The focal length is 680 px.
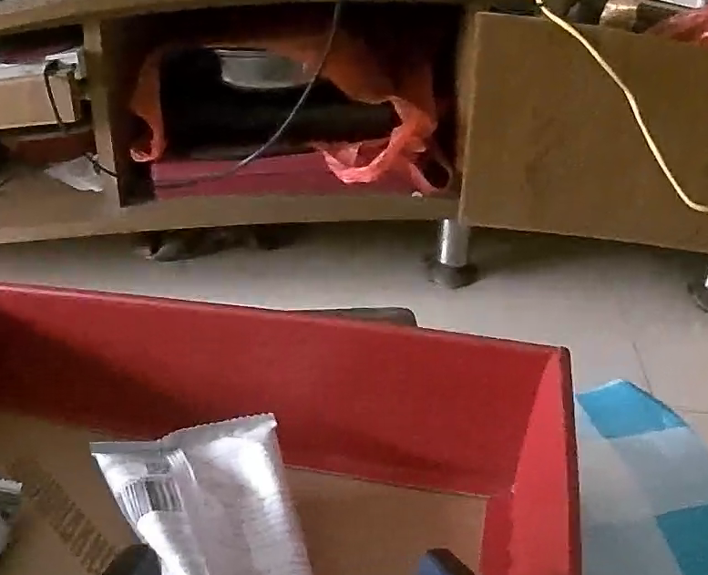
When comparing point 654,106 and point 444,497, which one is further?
point 654,106

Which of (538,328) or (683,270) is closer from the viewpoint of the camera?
(538,328)

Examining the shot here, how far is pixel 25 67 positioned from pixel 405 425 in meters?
0.62

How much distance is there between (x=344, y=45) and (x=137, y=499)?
64.2cm

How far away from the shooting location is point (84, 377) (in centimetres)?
28.0

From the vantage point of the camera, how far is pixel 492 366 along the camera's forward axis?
24.3cm

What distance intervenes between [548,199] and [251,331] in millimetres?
528

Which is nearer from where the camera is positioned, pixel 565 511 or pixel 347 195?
pixel 565 511

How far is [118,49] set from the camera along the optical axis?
70.0 cm

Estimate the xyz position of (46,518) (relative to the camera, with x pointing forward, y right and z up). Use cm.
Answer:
(23.7, -12.1, -8.9)

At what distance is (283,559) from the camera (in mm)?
202

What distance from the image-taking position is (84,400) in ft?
0.93

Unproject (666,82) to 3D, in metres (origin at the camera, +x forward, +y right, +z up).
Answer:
(0.614, 0.314, 0.215)

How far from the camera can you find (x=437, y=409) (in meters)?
0.25

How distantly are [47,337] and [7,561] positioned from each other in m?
0.10

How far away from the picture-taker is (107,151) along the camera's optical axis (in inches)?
29.17

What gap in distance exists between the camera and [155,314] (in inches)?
10.29

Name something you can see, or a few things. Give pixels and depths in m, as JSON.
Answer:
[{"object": "silver pouch", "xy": [227, 564], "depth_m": 0.190}]
